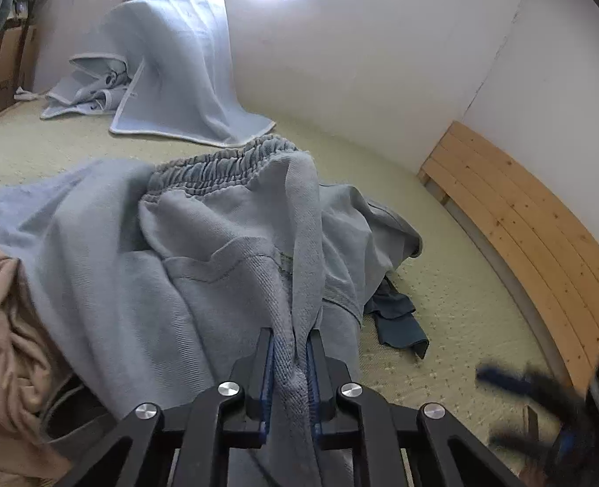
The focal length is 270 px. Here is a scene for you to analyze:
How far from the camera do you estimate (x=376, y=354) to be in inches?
13.47

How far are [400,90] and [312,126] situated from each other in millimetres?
509

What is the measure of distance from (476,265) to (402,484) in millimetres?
1064

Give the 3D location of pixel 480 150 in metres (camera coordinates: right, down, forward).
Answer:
(0.918, -0.491, 1.089)

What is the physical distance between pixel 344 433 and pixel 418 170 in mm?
1652

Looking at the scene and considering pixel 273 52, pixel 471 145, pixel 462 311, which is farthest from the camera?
pixel 471 145

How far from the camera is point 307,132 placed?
109.8cm

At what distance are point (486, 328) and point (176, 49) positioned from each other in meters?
1.14

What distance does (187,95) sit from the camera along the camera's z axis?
2.047ft

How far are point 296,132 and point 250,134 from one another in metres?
0.31

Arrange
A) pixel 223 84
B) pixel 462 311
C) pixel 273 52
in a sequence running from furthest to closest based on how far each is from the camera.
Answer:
pixel 273 52
pixel 223 84
pixel 462 311

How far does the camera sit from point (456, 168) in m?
1.21

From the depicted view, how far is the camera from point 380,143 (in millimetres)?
1342

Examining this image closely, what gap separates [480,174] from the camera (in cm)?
107.5

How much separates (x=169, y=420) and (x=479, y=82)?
71.50 inches

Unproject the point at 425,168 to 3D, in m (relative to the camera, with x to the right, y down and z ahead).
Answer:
(0.724, -0.442, 1.399)

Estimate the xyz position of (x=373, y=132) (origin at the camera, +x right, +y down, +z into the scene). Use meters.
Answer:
(0.385, -0.582, 1.296)

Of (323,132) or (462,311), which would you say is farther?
(323,132)

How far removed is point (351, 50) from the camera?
1.00 meters

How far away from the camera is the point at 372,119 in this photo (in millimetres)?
1244

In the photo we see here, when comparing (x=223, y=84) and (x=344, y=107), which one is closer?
(x=223, y=84)

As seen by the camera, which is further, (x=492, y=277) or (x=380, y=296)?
(x=492, y=277)

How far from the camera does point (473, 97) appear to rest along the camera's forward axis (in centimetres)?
116.7
